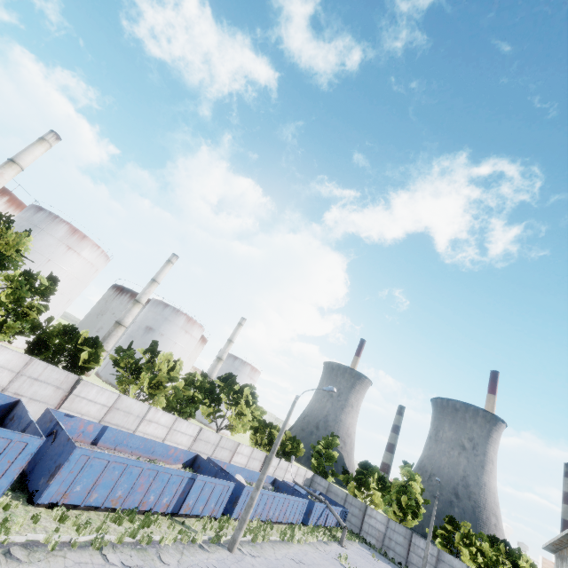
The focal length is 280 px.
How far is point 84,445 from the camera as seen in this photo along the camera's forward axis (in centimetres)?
1557

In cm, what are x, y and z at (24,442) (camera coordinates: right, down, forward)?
(-950, 580, 1040)

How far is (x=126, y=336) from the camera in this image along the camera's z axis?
55219 mm

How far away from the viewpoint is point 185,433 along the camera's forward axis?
24.4 meters

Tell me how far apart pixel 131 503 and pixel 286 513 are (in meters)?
16.7

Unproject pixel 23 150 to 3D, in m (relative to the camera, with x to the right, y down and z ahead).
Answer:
(-33.25, -17.05, 36.25)

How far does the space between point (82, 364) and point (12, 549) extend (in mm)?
13437

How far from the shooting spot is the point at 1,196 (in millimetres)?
62406

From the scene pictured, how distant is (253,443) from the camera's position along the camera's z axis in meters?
37.0

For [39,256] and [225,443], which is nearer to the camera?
[225,443]

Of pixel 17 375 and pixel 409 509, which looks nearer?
pixel 17 375

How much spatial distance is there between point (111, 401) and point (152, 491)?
7.13m

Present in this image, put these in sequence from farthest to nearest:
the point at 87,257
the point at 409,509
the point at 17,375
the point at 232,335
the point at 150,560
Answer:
the point at 232,335, the point at 87,257, the point at 409,509, the point at 17,375, the point at 150,560

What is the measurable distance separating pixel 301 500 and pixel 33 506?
908 inches

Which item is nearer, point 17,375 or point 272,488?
point 17,375

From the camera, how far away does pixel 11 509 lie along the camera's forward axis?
1025 cm

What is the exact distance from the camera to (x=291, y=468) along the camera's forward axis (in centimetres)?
3553

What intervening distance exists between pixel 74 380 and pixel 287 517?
2148cm

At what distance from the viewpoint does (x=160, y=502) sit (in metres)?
15.1

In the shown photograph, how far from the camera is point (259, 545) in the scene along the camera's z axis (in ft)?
60.7

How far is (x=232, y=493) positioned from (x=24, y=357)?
16.1m

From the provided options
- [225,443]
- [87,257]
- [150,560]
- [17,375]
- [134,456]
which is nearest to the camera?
[150,560]

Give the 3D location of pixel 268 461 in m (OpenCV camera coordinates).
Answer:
(-0.96, 11.03, 17.61)
